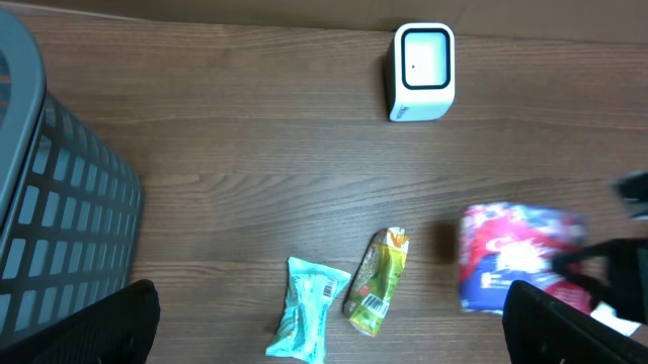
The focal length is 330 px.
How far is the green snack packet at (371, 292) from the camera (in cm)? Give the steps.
Actual size ~ 13.5 cm
Edge pixels: (357, 329), (397, 228)
Size in pixels = sqrt((397 - 357)**2 + (329 - 228)**2) = 109 px
Depth = focal length * actual size / size in pixels = 330 * 13.5 / 109 = 40.9 cm
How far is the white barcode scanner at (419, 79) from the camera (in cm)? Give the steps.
Actual size ~ 13.9 cm
Edge pixels: (419, 23), (419, 120)
Size in pixels = 120 - 23 = 97 px
Depth = focal length * actual size / size in pixels = 330 * 13.9 / 97 = 47.3 cm
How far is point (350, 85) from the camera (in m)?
0.53
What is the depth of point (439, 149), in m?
0.52
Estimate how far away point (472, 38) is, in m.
0.57
